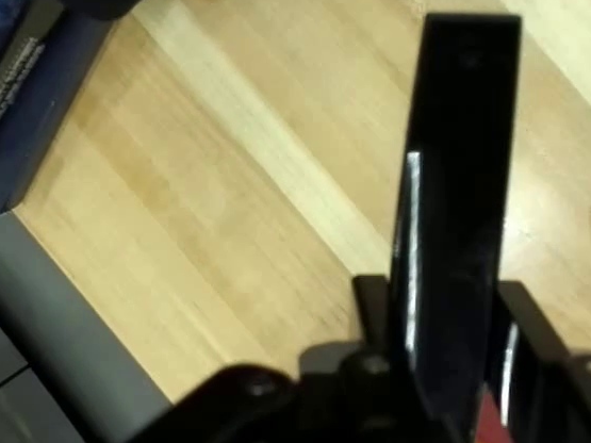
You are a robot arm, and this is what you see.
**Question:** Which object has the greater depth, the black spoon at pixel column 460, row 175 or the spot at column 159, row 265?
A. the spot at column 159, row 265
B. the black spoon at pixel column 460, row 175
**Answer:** A

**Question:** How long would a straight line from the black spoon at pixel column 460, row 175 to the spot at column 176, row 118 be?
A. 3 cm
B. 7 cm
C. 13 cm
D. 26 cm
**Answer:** D

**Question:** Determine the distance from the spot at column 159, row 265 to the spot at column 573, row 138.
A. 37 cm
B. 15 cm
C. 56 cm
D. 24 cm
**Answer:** D

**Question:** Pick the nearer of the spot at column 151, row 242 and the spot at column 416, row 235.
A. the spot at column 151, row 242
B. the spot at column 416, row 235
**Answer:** B

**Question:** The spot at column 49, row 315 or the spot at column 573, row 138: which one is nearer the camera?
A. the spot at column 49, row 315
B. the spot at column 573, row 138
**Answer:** B

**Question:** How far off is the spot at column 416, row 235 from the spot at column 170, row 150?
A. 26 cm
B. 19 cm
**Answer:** A

